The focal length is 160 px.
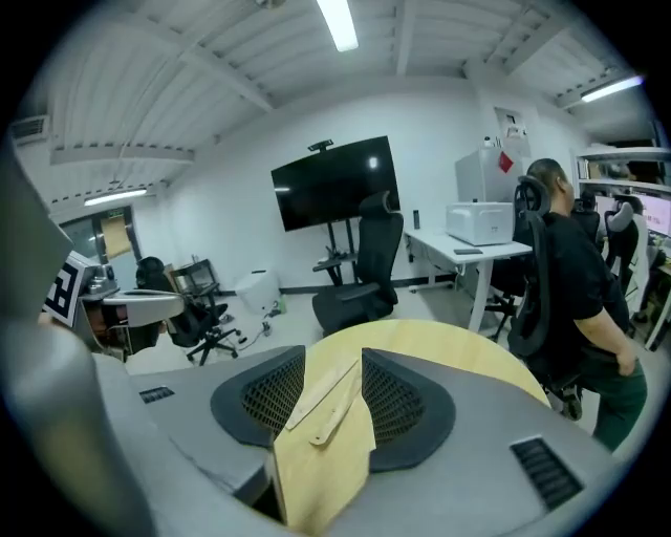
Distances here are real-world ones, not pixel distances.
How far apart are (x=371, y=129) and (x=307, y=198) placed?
1.602 metres

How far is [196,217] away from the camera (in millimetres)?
3295

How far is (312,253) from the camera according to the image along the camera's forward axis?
290.6 centimetres

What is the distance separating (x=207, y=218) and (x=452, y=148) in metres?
5.197

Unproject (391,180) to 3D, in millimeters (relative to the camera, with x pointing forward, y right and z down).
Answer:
(1697, 755, -1042)

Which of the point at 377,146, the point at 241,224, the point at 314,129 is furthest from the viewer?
the point at 241,224

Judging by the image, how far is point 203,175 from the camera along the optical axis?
113.78 inches

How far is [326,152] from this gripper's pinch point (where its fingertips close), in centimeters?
231.8

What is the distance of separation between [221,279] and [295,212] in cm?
295.1

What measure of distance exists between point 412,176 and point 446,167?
60.1 cm

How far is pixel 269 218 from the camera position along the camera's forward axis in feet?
9.462

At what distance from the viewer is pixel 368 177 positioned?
70.13 inches

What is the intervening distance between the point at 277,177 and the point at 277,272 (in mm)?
1838

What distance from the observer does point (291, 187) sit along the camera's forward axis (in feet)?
6.891

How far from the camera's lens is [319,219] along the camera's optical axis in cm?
216.4

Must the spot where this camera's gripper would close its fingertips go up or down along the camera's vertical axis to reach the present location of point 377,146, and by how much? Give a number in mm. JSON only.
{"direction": "up", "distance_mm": 1526}

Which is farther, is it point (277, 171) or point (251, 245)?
point (251, 245)

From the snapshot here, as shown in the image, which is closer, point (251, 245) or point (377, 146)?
point (377, 146)

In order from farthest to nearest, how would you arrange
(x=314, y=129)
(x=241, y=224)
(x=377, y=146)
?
(x=241, y=224) > (x=314, y=129) > (x=377, y=146)

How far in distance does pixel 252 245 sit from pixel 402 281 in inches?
120.91

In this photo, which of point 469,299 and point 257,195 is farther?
point 257,195

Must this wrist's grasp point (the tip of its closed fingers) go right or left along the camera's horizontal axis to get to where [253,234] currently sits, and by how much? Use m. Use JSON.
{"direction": "left", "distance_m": 1.554}

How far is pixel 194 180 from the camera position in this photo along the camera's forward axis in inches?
117.73

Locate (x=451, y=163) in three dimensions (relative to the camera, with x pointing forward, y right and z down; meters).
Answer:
(1.882, 1.951, -1.662)

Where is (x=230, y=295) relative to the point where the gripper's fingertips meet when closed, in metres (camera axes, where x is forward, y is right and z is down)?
(3.634, -2.577, 0.678)

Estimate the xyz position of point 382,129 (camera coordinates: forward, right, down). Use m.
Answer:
(1.994, 0.854, -2.207)

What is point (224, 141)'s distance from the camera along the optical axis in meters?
2.542
